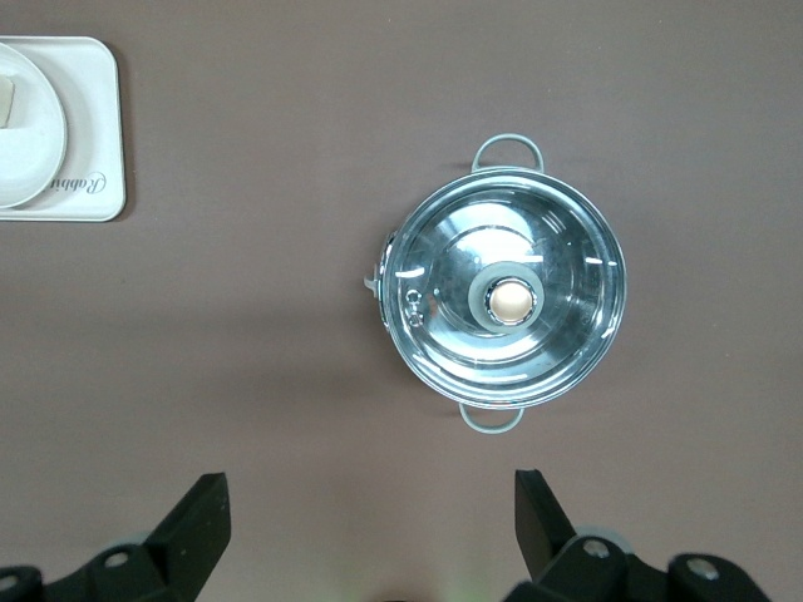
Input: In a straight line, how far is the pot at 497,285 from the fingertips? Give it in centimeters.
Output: 30cm
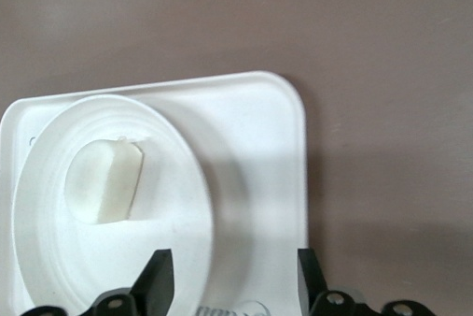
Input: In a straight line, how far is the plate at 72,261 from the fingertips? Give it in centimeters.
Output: 22cm
